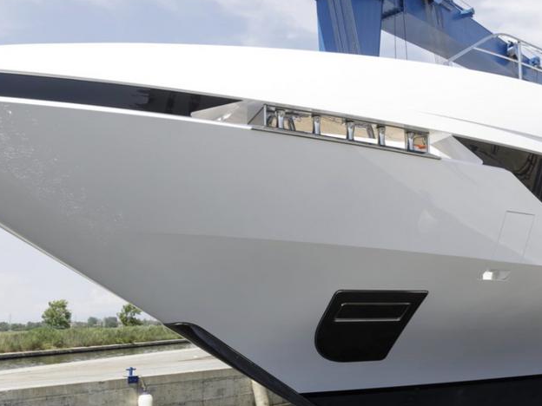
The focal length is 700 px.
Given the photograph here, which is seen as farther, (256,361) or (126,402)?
(126,402)

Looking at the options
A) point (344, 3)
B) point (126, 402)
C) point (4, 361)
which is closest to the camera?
point (126, 402)

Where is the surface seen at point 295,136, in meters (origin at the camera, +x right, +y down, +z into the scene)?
(0.19, -0.50, 5.26)

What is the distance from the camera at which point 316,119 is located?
5395 mm

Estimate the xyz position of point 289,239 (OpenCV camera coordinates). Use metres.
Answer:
(0.15, 0.28, 5.41)

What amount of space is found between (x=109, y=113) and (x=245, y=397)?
8808 millimetres

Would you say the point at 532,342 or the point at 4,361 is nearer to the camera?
the point at 532,342

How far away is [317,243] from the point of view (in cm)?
545

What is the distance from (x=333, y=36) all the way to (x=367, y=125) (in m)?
8.73

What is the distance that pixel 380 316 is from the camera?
591cm

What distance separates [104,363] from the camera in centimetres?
1645

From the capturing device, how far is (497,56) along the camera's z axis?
7.82 metres

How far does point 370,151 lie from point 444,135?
768mm

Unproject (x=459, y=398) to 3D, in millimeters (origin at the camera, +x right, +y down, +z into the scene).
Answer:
(1835, 1907, 6624)

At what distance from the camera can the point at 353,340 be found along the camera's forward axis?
5.98 metres

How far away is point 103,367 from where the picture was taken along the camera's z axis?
15227mm

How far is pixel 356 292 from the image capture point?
572 centimetres

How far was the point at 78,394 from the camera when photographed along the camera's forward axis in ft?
34.4

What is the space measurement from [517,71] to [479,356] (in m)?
3.43

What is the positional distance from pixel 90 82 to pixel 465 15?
12313 millimetres

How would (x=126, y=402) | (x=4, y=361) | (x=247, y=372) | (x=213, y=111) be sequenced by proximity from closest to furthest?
(x=213, y=111), (x=247, y=372), (x=126, y=402), (x=4, y=361)

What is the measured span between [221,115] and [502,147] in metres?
2.53

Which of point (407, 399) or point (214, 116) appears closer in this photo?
point (214, 116)
